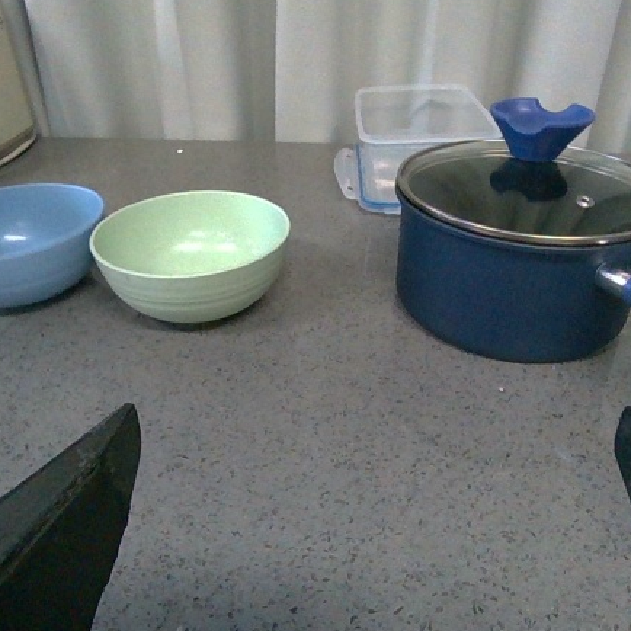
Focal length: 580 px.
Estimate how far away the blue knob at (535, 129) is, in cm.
32.5
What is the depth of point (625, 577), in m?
0.235
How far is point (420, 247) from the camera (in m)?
0.365
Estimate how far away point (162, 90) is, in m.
0.743
